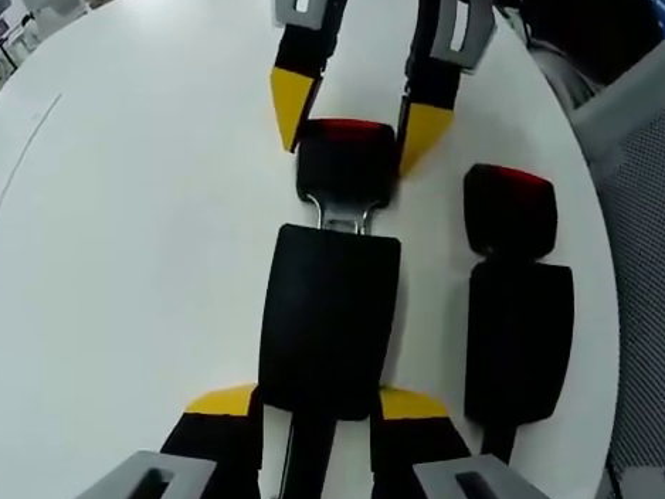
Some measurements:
distance the spot at pixel (251, 64) to the spot at pixel (304, 167) (millimeters)	136
lens-to-spot at pixel (304, 167) distance (millimeters)	150
the spot at pixel (550, 165) z-depth (millimeters)	177
the spot at pixel (114, 75) z distance from camera (millimeters)	222
the spot at pixel (230, 267) depth (millimeters)	150
range to the spot at pixel (251, 64) (millimeters)	209
